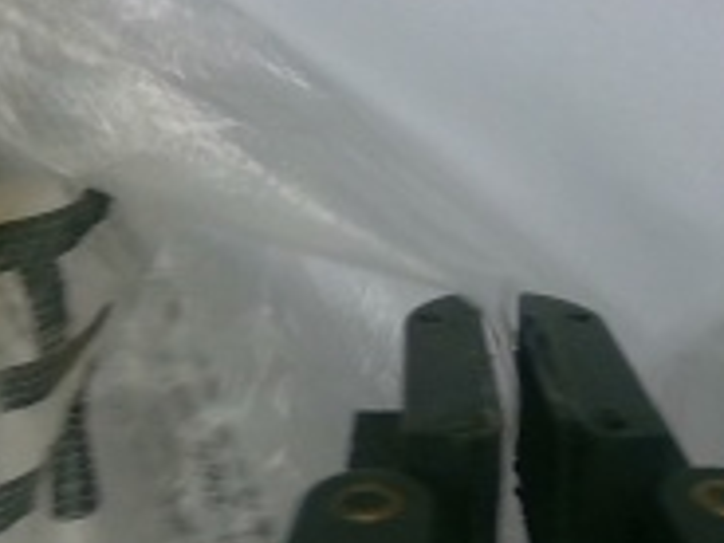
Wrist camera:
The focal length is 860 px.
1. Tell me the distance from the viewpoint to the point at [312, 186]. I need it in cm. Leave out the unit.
13.2
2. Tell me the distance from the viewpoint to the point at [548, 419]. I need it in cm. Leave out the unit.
8.4
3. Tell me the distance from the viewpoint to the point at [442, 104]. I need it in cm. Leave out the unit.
15.0
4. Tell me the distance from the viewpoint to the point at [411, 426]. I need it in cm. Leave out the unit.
8.2
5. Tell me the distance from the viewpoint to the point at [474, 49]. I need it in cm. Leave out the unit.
15.3
